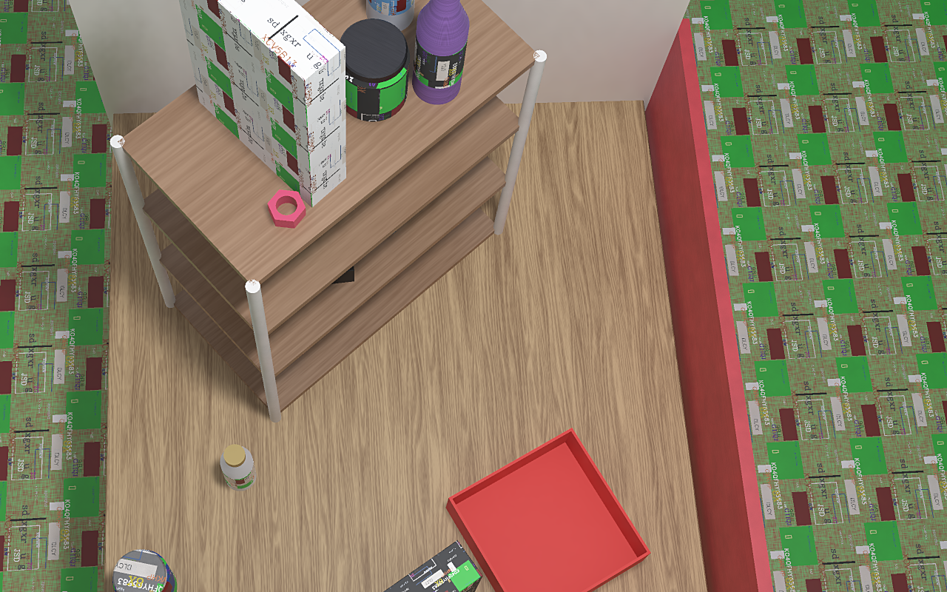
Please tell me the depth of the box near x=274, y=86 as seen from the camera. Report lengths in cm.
approximately 146 centimeters
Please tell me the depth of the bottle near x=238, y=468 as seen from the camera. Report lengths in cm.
approximately 199 centimeters
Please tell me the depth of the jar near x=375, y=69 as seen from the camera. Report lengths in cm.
approximately 162 centimeters
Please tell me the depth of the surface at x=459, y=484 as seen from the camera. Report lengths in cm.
approximately 211 centimeters
